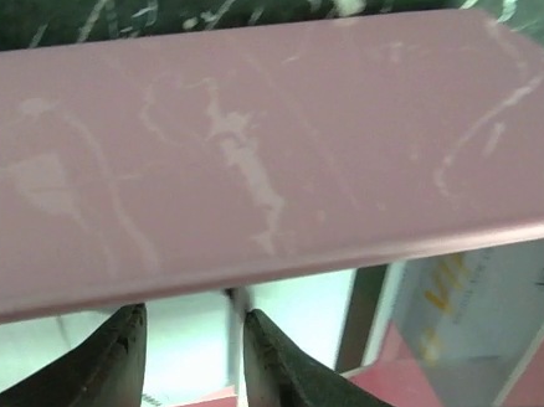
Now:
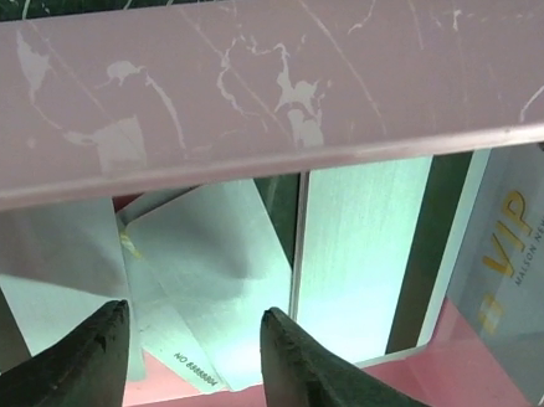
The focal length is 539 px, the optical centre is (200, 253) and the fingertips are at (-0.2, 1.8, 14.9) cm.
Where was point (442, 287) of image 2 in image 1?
[386, 312]
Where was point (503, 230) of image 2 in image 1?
[443, 269]
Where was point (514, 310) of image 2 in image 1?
[453, 345]
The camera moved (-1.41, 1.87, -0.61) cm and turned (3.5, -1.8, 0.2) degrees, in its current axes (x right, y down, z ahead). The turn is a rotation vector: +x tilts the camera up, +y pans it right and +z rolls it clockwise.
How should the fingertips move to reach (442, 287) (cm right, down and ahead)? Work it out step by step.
Same point in image 1: (386, 312)
Lens distortion: small
Corrected for the turn = (386, 312) rotated by (-3.5, 1.8, -0.2) degrees = (407, 346)
Shift in y = 346 − 287 = 59 px
Pixels from centre = 346 − 253 = 93 px
Depth = (focal length × move down − pixels from centre × move ahead) ÷ shift = (539 × 1.87 − 93 × (-0.61)) ÷ 59 = (1007.93 − (-56.73)) ÷ 59 = 1064.66 ÷ 59 = 18.0 cm
Right of the camera = (x − centre x) × depth ÷ focal length = (442 − 200) × 18.0 ÷ 539 = 8.1 cm
Down from the camera = (y − centre y) × depth ÷ focal length = (287 − 253) × 18.0 ÷ 539 = 1.1 cm
Offset = (right, down, depth) − fingertips = (8.1, 1.1, 18.0) − (-0.2, 1.8, 14.9) = (8.3, -0.7, 3.1) cm
Between the fingers? no
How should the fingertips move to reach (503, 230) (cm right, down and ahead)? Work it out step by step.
Same point in image 1: (443, 269)
Lens distortion: small
Corrected for the turn = (443, 269) rotated by (-3.5, 1.8, -0.2) degrees = (465, 302)
Shift in y = 302 − 230 = 72 px
Pixels from centre = 302 − 253 = 49 px
Depth = (focal length × move down − pixels from centre × move ahead) ÷ shift = (539 × 1.87 − 49 × (-0.61)) ÷ 72 = (1007.93 − (-29.89)) ÷ 72 = 1037.82 ÷ 72 = 14.4 cm
Right of the camera = (x − centre x) × depth ÷ focal length = (503 − 200) × 14.4 ÷ 539 = 8.1 cm
Down from the camera = (y − centre y) × depth ÷ focal length = (230 − 253) × 14.4 ÷ 539 = -0.6 cm
Offset = (right, down, depth) − fingertips = (8.1, -0.6, 14.4) − (-0.2, 1.8, 14.9) = (8.3, -2.4, -0.5) cm
Between the fingers? no
